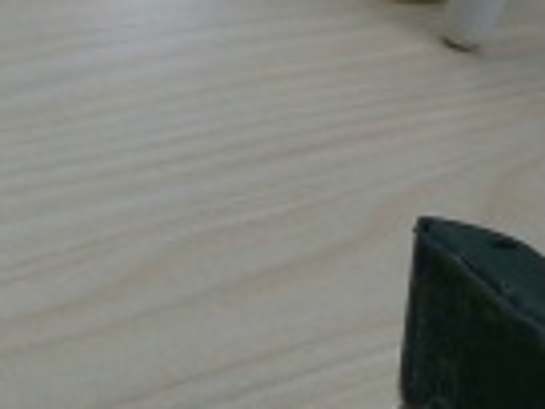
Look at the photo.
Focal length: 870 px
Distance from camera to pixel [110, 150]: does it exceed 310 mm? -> no
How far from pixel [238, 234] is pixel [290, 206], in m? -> 0.019 m
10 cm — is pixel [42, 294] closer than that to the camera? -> no
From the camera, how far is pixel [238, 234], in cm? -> 20.8 cm
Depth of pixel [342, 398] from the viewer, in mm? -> 173 mm
